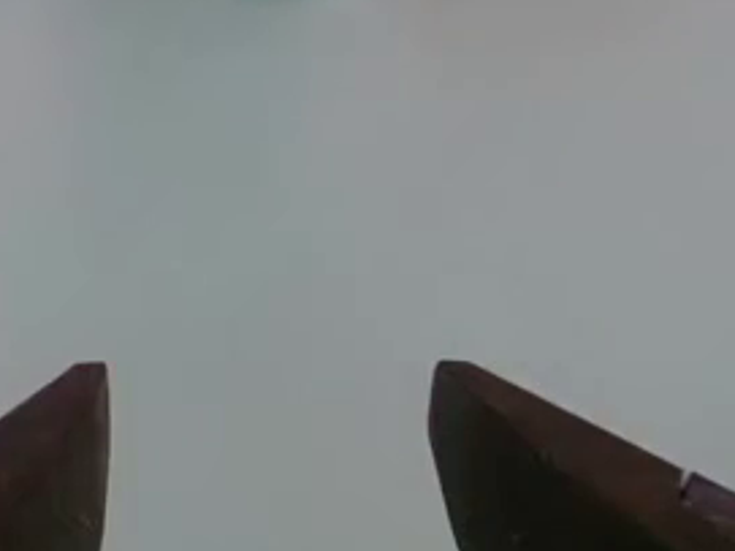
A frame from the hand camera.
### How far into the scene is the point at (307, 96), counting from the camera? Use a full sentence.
In this image, the depth of the point at (307, 96) is roughly 11.6 inches.

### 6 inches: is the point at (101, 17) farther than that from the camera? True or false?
True

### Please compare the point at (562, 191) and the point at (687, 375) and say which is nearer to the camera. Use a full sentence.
Of the point at (562, 191) and the point at (687, 375), the camera is closer to the point at (687, 375).

